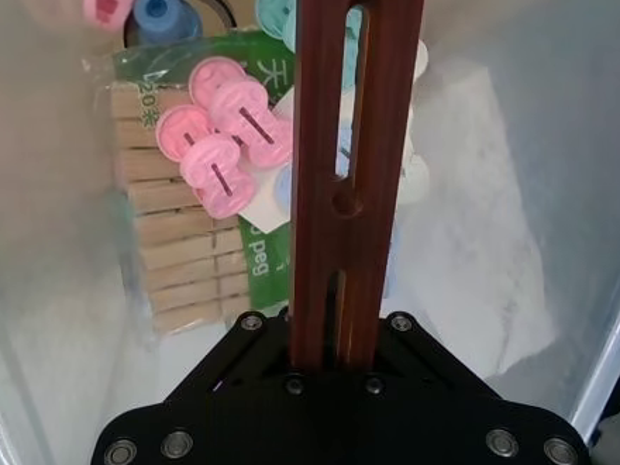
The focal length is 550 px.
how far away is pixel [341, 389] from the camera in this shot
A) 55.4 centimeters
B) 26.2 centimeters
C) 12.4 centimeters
C)
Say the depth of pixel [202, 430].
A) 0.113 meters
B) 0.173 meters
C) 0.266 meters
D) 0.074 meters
A)
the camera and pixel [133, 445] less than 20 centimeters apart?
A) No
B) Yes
B)
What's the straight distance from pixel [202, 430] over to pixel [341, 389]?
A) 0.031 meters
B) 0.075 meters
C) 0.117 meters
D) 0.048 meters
A)
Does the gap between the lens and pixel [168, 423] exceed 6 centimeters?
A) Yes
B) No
A)
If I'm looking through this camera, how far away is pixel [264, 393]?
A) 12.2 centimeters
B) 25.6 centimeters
A)
